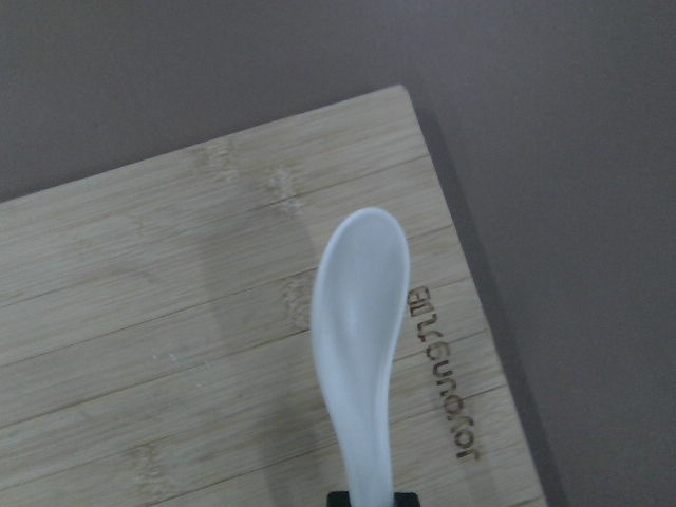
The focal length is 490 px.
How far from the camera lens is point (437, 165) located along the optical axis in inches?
8.78

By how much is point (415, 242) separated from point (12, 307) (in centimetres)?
16.1

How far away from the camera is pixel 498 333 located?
0.215m

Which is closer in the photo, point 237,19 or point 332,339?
point 332,339

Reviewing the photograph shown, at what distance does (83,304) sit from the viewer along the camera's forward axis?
192 millimetres

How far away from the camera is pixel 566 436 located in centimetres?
21.2

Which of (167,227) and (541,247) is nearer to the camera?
(167,227)

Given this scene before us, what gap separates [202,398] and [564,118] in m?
0.201

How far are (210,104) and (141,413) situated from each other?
0.440ft

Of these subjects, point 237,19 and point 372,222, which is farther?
point 237,19

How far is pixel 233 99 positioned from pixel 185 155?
3.9cm

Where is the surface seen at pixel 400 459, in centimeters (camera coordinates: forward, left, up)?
(19.1, -2.4, -7.9)

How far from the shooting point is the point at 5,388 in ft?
0.613

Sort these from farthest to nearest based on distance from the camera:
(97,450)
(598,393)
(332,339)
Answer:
1. (598,393)
2. (97,450)
3. (332,339)

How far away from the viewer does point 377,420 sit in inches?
6.05

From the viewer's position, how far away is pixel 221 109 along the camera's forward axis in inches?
8.70

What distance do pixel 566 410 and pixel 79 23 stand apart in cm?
27.7

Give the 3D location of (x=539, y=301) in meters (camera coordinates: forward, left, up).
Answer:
(0.218, -0.089, -0.020)

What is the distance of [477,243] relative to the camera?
0.220m

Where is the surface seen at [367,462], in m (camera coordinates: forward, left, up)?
(0.150, -0.009, -0.063)

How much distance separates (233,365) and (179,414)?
0.027m

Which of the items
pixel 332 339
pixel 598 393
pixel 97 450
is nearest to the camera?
pixel 332 339

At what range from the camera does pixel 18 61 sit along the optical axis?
21.9cm
